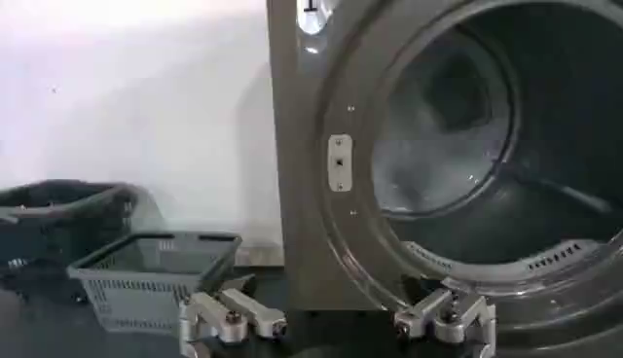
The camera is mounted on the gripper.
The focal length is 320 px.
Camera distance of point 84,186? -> ~59 centimetres.
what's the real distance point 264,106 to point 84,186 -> ~37 centimetres.
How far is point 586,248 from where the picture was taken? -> ~23 centimetres.
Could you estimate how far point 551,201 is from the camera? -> ~25 centimetres.
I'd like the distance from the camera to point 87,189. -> ~58 centimetres.
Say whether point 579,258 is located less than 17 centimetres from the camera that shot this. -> No.
